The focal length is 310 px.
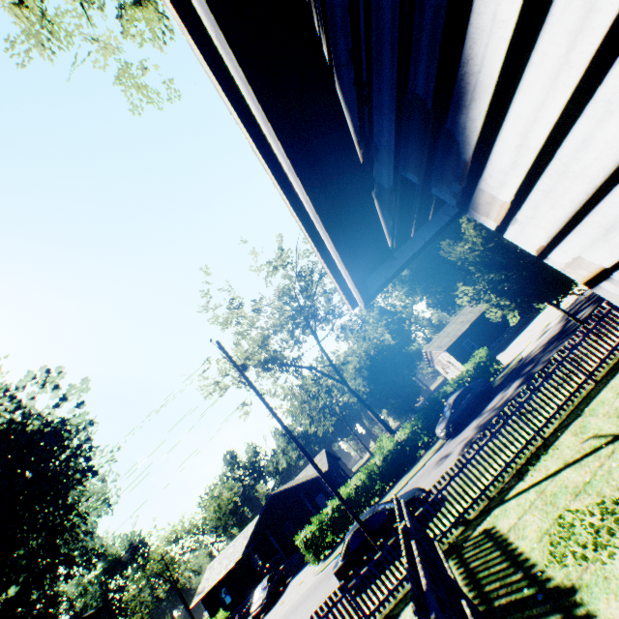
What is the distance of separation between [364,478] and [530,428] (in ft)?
61.8

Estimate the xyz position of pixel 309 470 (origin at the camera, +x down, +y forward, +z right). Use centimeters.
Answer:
(2117, 4069, -6)

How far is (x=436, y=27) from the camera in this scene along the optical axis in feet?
3.79

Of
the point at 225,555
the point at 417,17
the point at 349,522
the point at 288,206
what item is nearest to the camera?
the point at 417,17

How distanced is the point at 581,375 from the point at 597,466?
4.52m

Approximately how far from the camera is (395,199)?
2.19 meters

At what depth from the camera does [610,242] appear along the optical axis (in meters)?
1.24

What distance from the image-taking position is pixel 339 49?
1588 millimetres

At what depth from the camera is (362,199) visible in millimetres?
2357

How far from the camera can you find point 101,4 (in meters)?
9.51

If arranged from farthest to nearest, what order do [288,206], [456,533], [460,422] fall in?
[460,422], [456,533], [288,206]

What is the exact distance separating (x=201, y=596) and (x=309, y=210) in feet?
157

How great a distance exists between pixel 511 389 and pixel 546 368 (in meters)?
8.89

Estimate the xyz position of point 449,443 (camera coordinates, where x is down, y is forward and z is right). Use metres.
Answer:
(8.58, 19.83, 8.95)

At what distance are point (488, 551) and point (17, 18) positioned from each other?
62.7 feet

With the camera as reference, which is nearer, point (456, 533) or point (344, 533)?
point (456, 533)

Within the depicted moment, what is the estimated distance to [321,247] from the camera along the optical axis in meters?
2.37

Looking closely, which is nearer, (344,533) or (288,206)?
(288,206)

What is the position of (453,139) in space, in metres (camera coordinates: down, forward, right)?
(-0.80, 1.46, 0.68)

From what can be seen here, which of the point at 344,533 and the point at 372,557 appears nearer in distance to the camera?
the point at 372,557

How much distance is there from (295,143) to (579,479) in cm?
905

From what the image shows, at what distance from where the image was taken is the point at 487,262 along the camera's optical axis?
13.4m

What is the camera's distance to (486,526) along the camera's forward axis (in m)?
8.30
